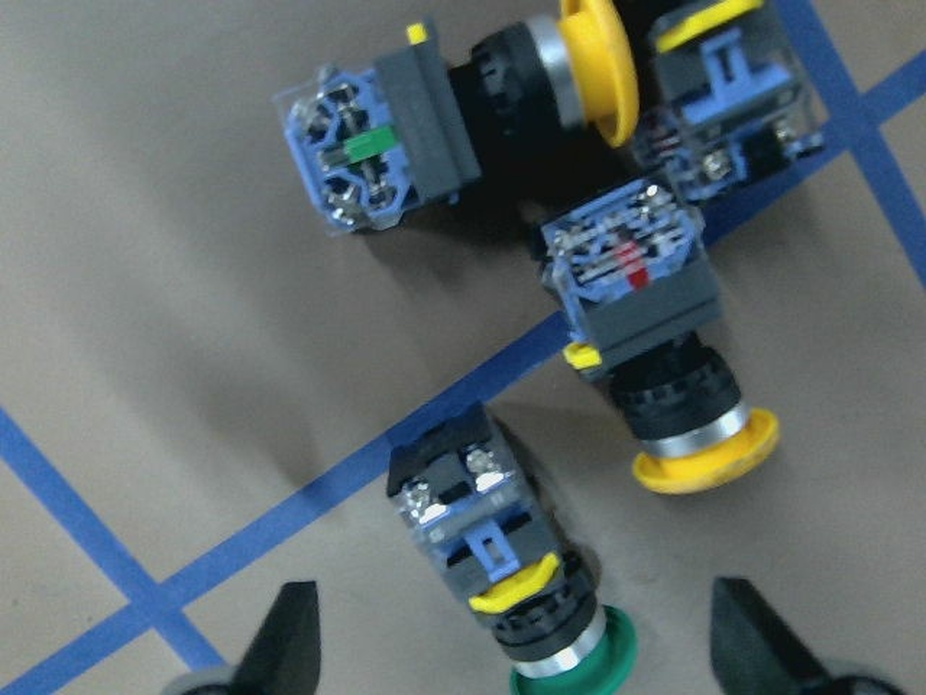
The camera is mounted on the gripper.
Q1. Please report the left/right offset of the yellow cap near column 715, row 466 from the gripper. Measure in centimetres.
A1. Estimate: 4.8 cm to the right.

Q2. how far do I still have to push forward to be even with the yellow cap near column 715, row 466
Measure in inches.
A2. It's 0.2 in.

